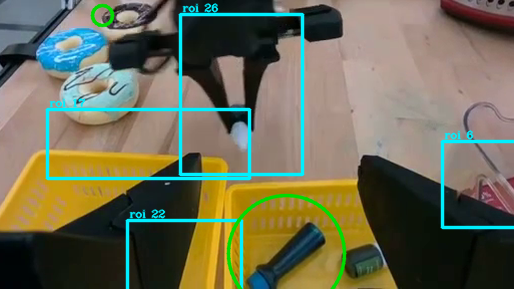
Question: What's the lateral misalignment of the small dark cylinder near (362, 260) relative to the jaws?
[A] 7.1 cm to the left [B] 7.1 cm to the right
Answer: [B] 7.1 cm to the right

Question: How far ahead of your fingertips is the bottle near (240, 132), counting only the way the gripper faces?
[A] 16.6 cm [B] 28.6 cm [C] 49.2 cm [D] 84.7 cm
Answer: [A] 16.6 cm

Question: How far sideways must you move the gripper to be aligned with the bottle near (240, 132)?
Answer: 1.6 cm to the left

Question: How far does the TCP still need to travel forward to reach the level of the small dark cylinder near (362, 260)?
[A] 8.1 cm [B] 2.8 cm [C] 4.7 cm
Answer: [A] 8.1 cm

